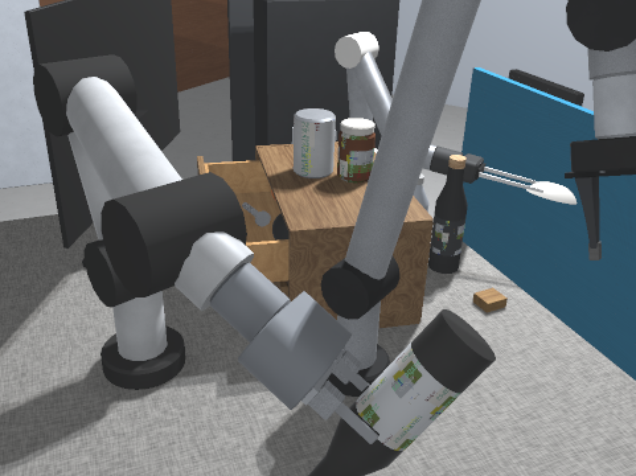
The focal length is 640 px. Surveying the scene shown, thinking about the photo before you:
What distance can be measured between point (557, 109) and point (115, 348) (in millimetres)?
1058

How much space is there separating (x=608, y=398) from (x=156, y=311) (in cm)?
67.4

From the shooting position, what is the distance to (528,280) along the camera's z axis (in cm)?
160.9

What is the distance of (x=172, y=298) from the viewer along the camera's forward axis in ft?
3.759

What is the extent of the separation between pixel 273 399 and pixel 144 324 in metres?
0.213

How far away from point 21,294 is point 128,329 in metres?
0.351

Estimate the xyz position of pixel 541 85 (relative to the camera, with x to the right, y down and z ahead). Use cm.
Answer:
(82.7, -56.6, 234.2)

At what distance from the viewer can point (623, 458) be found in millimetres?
847

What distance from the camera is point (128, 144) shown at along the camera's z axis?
0.667m

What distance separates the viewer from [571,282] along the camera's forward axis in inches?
57.64

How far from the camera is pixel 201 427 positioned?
872 mm

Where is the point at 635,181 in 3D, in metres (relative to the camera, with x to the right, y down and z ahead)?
(0.625, -0.111, 1.252)

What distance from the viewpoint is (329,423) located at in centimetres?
88.5

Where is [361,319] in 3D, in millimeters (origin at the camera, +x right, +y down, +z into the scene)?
(61, 113, 891)

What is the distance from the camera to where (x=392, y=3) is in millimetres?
2542

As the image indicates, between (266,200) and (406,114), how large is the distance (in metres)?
0.592

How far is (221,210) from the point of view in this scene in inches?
23.02
